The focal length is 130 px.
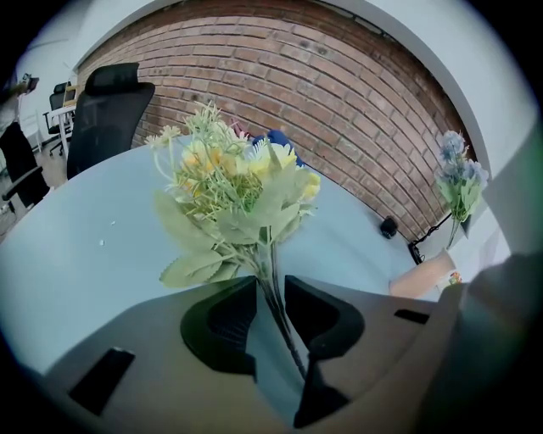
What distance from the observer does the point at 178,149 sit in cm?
20.6

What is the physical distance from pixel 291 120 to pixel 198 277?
55.7 cm

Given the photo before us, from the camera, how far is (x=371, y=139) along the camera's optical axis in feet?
1.258

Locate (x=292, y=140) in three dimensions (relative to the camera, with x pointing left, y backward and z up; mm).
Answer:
(-91, -472, 302)

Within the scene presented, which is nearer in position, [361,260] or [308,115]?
[361,260]

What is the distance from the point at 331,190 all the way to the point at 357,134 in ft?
0.864

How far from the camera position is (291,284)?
0.275 ft

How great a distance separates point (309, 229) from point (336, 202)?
206mm

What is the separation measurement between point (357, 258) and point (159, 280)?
278 millimetres

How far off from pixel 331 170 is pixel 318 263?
0.470m

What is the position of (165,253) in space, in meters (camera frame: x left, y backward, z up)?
(0.092, -0.092, -0.035)

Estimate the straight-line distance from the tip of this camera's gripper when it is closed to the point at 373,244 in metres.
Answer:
0.305

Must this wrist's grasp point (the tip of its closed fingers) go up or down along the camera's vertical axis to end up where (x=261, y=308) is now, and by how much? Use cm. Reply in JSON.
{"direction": "down", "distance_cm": 2.4}

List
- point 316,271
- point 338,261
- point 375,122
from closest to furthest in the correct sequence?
point 316,271
point 338,261
point 375,122

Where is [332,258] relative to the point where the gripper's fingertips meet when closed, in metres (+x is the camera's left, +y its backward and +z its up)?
(-0.085, -0.064, -0.012)

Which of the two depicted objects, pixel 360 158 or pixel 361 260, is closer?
pixel 361 260

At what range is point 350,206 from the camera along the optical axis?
387 mm

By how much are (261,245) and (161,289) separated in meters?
0.089

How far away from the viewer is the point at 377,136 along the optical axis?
0.368 meters

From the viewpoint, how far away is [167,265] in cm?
8.6

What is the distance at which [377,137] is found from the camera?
37.0cm

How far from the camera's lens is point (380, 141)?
1.231 ft

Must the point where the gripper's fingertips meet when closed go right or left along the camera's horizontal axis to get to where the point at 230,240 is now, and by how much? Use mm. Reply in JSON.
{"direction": "left", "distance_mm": 38}

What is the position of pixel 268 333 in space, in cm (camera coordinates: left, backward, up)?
(0.1, -8.1, -9.6)

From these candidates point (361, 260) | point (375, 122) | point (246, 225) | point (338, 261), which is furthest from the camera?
point (375, 122)

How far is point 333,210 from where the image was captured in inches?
11.46
